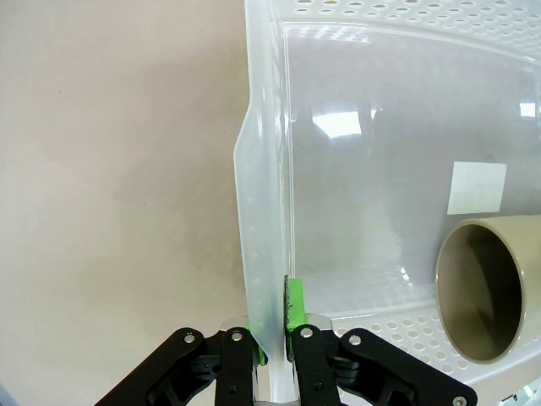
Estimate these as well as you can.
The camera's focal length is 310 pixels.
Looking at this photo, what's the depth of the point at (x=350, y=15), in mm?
roughly 125mm
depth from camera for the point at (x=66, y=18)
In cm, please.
roughly 12.7cm
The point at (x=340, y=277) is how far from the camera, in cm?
roughly 18.4cm
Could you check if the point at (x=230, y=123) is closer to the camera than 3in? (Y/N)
N
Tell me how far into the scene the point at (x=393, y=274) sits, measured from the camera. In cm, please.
roughly 18.4cm
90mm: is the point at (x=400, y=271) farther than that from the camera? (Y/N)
Y
